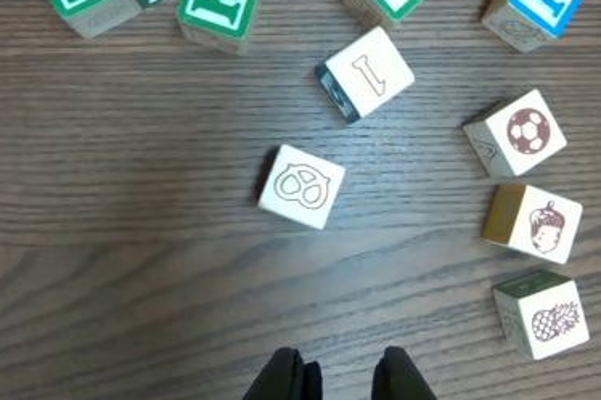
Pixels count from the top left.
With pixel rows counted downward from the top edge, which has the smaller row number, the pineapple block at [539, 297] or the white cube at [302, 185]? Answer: the white cube
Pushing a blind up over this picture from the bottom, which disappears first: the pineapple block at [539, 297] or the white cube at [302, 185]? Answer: the pineapple block
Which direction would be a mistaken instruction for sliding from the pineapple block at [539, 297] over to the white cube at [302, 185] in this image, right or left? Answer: right
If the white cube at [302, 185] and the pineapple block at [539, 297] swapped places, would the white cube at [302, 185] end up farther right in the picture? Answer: yes
